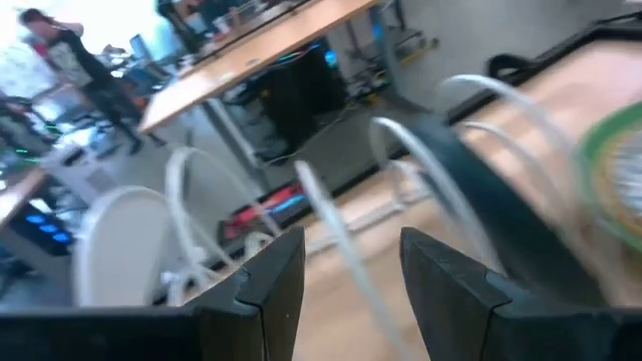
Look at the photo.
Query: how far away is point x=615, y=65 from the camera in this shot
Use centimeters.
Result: About 45.6 centimeters
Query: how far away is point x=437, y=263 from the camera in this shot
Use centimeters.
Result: About 7.8 centimeters
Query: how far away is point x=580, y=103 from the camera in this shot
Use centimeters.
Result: About 43.1 centimeters
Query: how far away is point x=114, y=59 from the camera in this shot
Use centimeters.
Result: About 393.7 centimeters
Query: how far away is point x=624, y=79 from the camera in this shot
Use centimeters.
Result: About 42.8 centimeters
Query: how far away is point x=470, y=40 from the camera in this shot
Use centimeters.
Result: About 256.2 centimeters
